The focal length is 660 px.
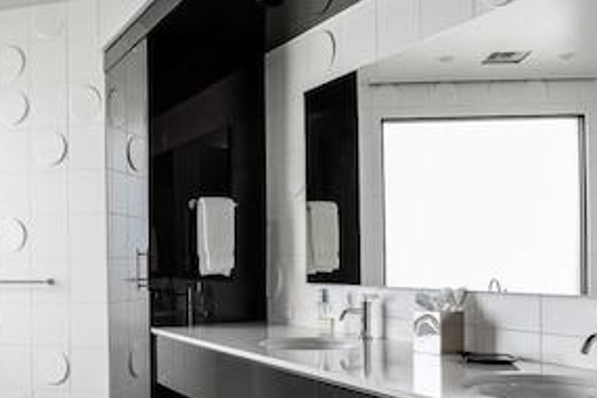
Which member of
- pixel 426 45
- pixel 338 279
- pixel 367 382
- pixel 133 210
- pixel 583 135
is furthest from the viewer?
pixel 133 210

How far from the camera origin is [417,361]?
1815 millimetres

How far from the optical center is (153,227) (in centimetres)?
288

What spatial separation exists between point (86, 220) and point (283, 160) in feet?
4.06

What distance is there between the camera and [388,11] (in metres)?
2.30

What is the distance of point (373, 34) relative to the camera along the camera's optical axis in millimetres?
2365

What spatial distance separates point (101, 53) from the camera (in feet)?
11.5

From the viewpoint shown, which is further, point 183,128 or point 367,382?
point 183,128

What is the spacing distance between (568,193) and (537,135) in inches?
7.6

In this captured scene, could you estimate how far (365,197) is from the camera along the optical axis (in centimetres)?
240

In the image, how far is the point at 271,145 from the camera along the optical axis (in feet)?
9.75

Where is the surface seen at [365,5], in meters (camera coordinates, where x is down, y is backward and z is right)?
(-0.67, -2.42, 0.23)

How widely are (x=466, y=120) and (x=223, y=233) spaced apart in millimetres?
1215

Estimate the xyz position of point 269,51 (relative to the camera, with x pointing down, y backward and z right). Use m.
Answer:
(-0.64, -3.02, -0.14)

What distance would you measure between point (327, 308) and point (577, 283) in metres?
1.04

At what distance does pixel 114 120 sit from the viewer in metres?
3.30

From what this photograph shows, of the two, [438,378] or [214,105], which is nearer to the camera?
[438,378]

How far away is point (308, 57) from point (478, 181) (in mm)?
1000

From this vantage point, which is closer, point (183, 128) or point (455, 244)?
point (455, 244)

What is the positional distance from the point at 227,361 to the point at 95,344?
1.51 metres

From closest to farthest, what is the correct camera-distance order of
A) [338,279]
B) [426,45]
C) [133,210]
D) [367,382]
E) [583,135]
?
[367,382], [583,135], [426,45], [338,279], [133,210]

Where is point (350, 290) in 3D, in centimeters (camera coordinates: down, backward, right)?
(34, -245, 19)

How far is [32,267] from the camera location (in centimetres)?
348
